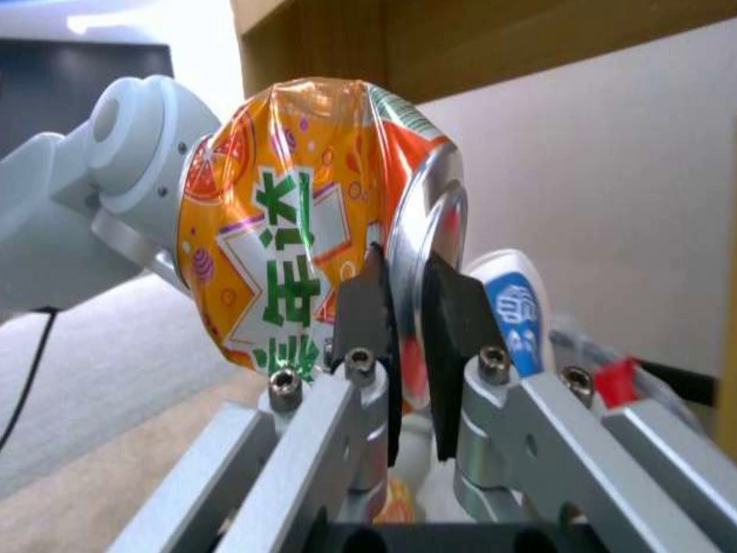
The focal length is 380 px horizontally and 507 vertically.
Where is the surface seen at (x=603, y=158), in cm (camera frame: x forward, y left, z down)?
(79.2, -49.6, -18.7)

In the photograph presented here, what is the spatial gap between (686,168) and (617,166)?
11.3 cm

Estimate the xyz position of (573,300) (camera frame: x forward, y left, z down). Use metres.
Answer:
(0.900, -0.488, 0.043)

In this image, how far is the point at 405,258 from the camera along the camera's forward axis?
136 millimetres

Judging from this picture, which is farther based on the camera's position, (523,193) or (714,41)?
(523,193)

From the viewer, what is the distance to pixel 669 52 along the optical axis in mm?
687

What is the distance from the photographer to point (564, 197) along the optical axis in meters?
0.865

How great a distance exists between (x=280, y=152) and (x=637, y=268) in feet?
2.844

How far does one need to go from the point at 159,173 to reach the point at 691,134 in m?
0.861

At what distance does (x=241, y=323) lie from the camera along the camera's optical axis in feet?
0.563

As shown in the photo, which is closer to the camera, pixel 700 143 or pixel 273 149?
pixel 273 149

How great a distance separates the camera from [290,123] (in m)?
0.170

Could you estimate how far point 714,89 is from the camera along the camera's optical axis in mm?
657

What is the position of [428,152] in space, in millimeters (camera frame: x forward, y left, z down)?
(150, -24, -37)

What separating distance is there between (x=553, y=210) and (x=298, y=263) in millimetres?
868

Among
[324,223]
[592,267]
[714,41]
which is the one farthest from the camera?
[592,267]

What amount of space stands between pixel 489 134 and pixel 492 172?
0.235 feet

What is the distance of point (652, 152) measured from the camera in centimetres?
73.2

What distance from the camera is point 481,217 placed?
103.5cm

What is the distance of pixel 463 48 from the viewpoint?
0.740 m

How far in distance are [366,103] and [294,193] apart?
4.3cm

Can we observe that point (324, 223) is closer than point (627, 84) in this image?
Yes

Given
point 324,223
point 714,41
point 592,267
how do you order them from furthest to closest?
point 592,267 > point 714,41 > point 324,223
